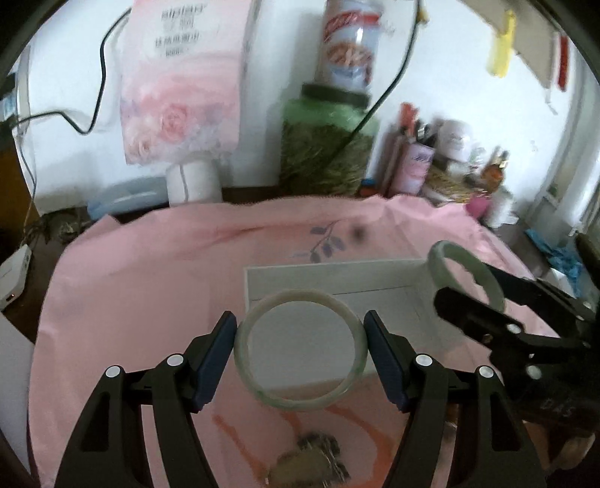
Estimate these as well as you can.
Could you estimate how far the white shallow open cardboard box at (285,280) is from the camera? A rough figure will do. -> approximately 8 inches
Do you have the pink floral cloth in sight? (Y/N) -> Y
